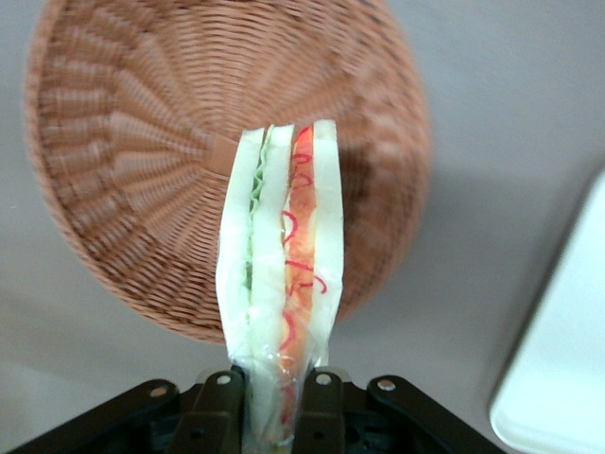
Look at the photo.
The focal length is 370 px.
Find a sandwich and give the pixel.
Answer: (282, 274)
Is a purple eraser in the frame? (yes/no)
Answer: no
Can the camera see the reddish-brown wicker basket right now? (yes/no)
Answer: yes
